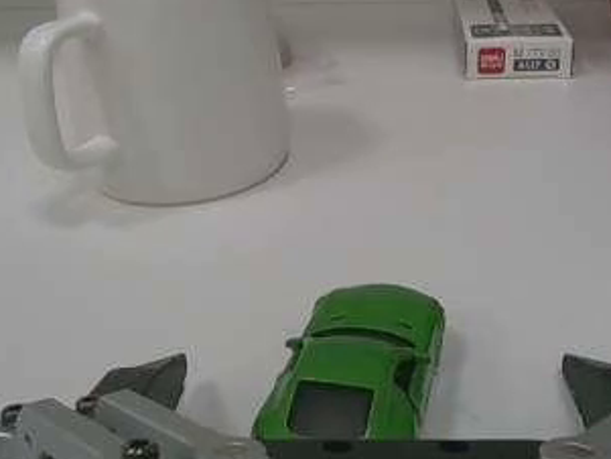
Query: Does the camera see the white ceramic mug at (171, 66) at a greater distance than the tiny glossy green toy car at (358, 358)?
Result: Yes
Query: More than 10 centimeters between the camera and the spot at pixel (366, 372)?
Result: Yes
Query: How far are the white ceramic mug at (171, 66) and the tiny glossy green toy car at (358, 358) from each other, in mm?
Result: The distance is about 152 millimeters.
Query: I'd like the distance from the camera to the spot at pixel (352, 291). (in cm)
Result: The depth is 22.6 centimeters.
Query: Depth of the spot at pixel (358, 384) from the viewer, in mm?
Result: About 187 millimeters.
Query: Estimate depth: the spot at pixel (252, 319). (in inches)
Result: Somewhere near 9.9 inches.
